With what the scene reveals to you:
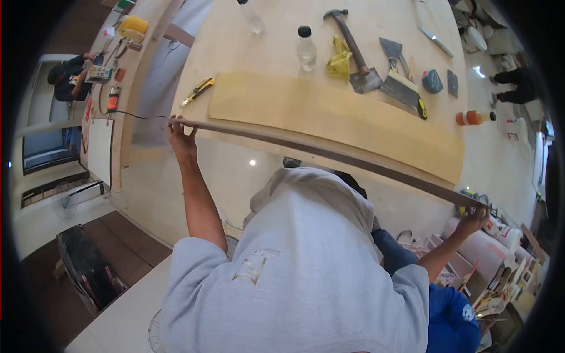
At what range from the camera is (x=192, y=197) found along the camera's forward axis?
0.40 meters

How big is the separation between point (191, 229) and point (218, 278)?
0.21 metres

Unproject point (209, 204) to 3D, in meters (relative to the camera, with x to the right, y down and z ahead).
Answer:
(-0.190, 0.048, 0.423)

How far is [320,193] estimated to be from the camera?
379 millimetres

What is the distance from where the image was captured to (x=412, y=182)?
1.442ft

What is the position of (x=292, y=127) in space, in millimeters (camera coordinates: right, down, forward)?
(21, -177, 529)

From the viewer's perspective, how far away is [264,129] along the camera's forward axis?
0.54m

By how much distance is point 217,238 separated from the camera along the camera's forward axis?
1.247 ft

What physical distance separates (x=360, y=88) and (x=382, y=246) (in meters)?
0.98

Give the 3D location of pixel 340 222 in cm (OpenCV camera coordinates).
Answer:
(10.5, 7.0, 32.7)

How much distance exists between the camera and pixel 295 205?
0.30 metres

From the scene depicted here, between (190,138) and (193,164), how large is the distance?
0.361 ft

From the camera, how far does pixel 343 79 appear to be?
0.49 meters

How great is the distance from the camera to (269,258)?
24.6 cm

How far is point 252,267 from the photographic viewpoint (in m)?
0.23

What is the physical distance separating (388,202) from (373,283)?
1312 mm
